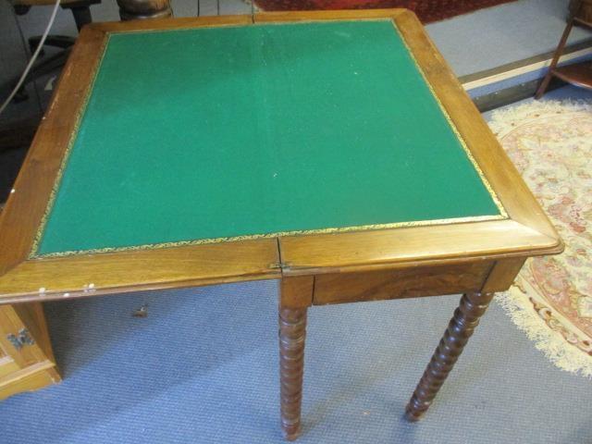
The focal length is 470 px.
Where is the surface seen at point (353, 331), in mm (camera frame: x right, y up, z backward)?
(201, -381, -1639)

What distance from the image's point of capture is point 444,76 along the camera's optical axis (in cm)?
119

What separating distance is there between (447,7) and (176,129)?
2.49 m

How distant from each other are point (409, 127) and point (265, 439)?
97 centimetres

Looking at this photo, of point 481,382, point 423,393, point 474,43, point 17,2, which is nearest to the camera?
point 423,393

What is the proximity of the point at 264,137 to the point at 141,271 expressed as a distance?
16.2 inches

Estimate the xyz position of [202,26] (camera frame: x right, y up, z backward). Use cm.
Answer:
(-28, 58, -140)

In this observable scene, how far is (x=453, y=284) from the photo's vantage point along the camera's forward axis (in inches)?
36.5

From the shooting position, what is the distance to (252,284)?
5.89 feet

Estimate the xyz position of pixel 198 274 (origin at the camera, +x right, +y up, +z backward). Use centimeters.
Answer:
(-16, -9, -77)

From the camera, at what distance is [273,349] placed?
5.22 ft

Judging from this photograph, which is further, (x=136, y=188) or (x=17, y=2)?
(x=17, y=2)

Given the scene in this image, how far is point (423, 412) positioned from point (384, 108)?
0.87 m

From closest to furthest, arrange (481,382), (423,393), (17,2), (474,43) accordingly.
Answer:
(423,393)
(481,382)
(17,2)
(474,43)

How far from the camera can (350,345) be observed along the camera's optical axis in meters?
1.60

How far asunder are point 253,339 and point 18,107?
1.81m

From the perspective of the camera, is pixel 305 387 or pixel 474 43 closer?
pixel 305 387

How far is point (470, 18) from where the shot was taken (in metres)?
2.88

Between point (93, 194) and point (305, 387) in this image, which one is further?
point (305, 387)

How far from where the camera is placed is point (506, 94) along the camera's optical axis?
2611mm

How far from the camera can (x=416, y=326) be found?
5.43 ft

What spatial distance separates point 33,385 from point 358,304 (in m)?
1.09

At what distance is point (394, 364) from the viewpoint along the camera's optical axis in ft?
5.08
